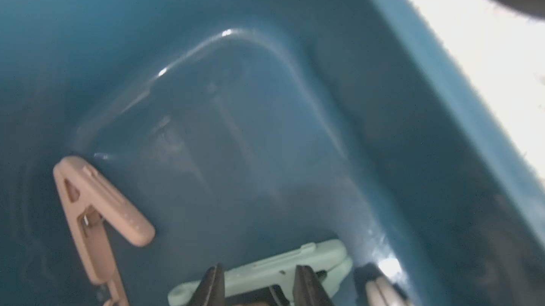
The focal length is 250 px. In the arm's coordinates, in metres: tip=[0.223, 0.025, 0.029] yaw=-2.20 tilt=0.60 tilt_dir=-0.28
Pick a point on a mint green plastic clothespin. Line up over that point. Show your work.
Mint green plastic clothespin: at (326, 256)
Going straight down, the gripper lands at: (266, 265)
Offset right in the image ≈ 0.024 m
Offset up in the image ≈ 0.006 m
Image right, in the arm's axes = (cos(yaw), sin(yaw)) = (cos(-2.20), sin(-2.20)) = (-0.589, -0.808)
Image up, in the arm's axes = (-sin(yaw), cos(yaw)) = (0.808, -0.589)
Move = offset right × image right + offset up × image up = 0.024 × (-0.589, -0.808) + 0.006 × (0.808, -0.589) = (-0.009, -0.023) m
New position = tip + move = (0.223, 0.025) + (-0.009, -0.023) = (0.214, 0.002) m
Distance to move = √((-0.009)² + (-0.023)²) = 0.025 m
Lined up before moving (within 0.02 m)? 0.025 ≥ 0.02, so no
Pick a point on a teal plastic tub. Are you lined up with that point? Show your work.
Teal plastic tub: at (192, 39)
Going straight down, the gripper lands at: (266, 265)
Offset right in the image ≈ -0.037 m
Offset up in the image ≈ 0.093 m
Image right, in the arm's axes = (cos(yaw), sin(yaw)) = (cos(-2.20), sin(-2.20)) = (-0.589, -0.808)
Image up, in the arm's axes = (-sin(yaw), cos(yaw)) = (0.808, -0.589)
Move = offset right × image right + offset up × image up = -0.037 × (-0.589, -0.808) + 0.093 × (0.808, -0.589) = (0.097, -0.025) m
New position = tip + move = (0.223, 0.025) + (0.097, -0.025) = (0.320, 0.000) m
Distance to move = √(0.097² + (-0.025)²) = 0.100 m
Lined up (within 0.02 m)? 0.100 ≥ 0.02, so no
